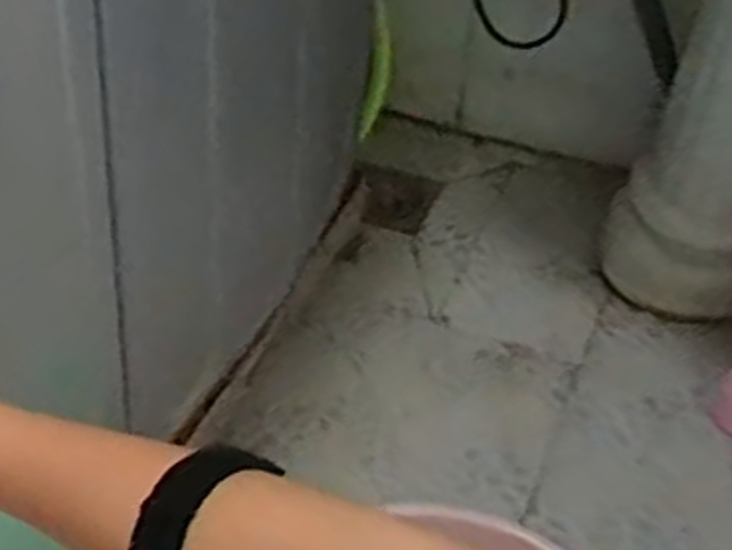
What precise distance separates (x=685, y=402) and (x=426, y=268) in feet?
1.04

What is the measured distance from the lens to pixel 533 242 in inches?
52.56

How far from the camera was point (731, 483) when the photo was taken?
44.15 inches

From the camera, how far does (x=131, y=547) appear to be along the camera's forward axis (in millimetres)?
391

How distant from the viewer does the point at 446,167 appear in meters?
1.40

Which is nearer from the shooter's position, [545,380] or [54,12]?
[54,12]

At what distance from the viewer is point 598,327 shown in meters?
1.25

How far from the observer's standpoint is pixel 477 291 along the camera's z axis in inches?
50.43

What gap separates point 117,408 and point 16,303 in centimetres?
13.1

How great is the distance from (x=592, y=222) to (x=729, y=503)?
0.36m

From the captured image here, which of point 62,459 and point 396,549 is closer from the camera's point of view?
point 396,549

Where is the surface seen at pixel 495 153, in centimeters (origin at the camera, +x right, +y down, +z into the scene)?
(15.6, -14.9, 141.8)

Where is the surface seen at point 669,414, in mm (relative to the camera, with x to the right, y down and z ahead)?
(295, 138, 1174)

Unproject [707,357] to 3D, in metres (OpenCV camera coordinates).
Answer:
(0.347, 0.084, 1.232)

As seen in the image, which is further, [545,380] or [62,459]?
[545,380]

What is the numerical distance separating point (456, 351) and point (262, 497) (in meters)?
0.84

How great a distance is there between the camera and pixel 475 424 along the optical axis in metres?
1.12

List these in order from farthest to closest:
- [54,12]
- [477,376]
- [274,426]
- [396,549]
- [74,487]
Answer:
[477,376], [274,426], [54,12], [74,487], [396,549]

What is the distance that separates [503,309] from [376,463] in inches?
10.46

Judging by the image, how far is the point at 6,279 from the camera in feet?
2.48

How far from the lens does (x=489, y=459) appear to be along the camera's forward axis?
1092 mm

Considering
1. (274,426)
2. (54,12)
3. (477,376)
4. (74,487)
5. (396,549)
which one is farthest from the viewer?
(477,376)

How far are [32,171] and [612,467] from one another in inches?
26.17
